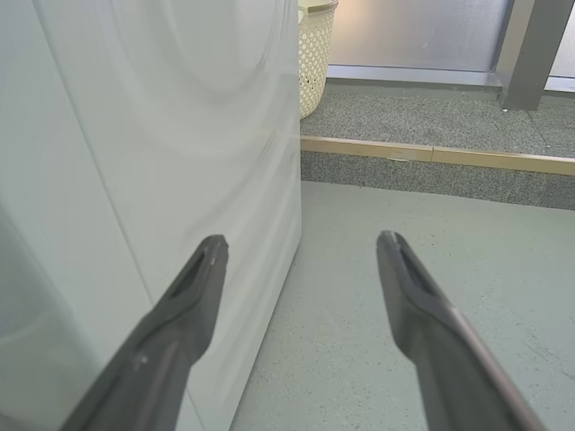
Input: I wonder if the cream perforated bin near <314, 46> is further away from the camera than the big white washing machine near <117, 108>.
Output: yes
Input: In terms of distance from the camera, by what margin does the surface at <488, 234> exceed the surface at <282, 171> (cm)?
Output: 24.0cm
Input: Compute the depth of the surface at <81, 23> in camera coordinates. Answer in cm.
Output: 17.6cm
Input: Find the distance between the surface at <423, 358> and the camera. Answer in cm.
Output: 8.1cm
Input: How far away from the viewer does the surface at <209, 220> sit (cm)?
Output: 35.2cm
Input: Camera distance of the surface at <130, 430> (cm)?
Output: 6.4cm
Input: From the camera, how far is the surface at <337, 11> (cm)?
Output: 97.1cm
